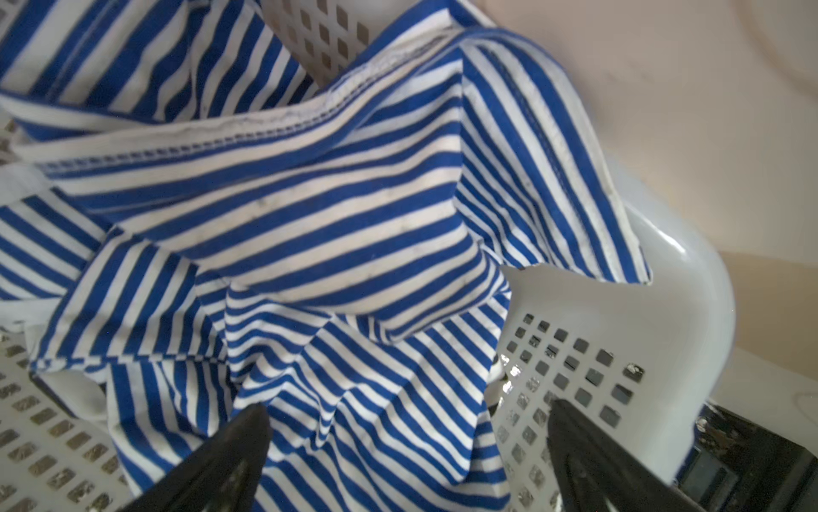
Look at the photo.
Question: Along the gripper's forward direction, how far do the fingertips have left to the striped cloth @ 311,228?
Answer: approximately 17 millimetres

Question: You're trying to reach the striped cloth @ 311,228. Move left or right?
Answer: left

